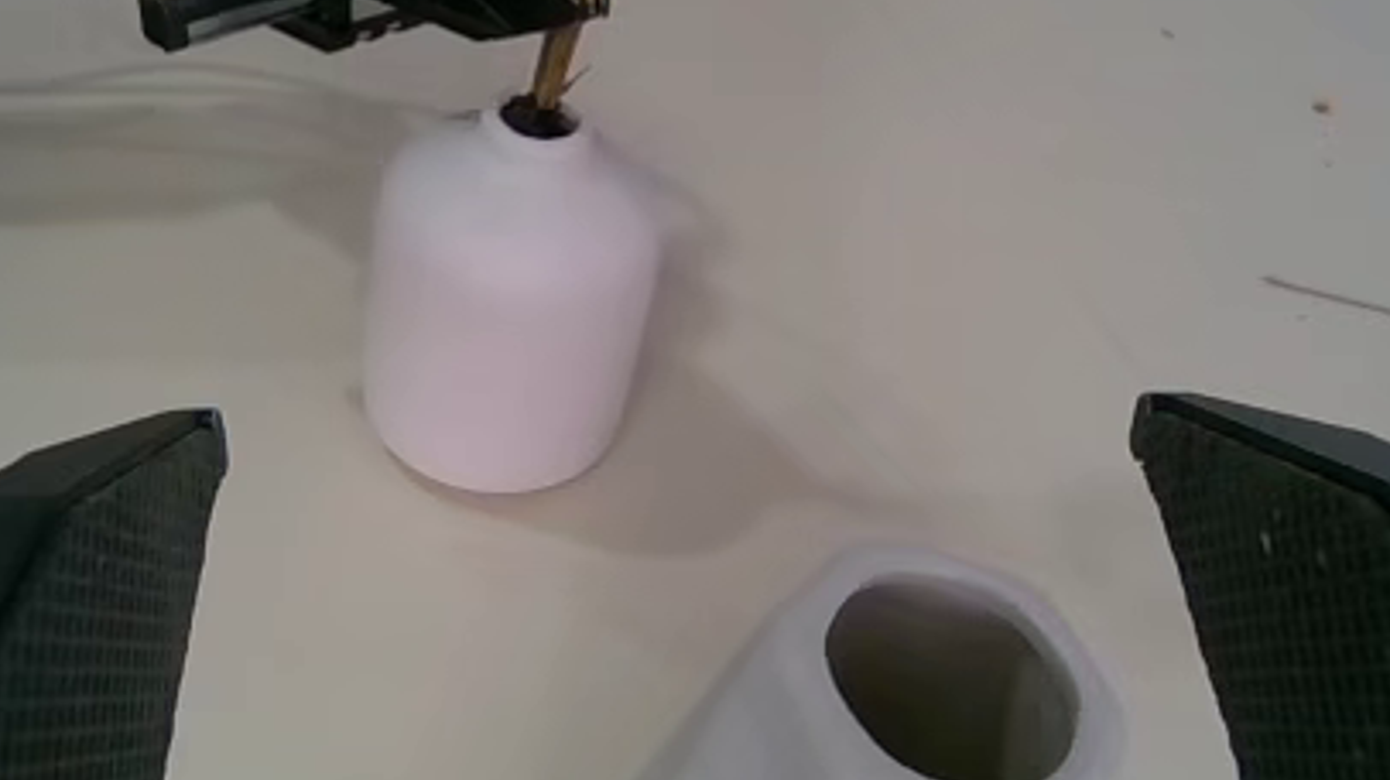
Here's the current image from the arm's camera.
[request] Looking at the short rounded white vase seen at 515,261, how wide is it? I need it in centimeters.
[reply] 6.9 cm
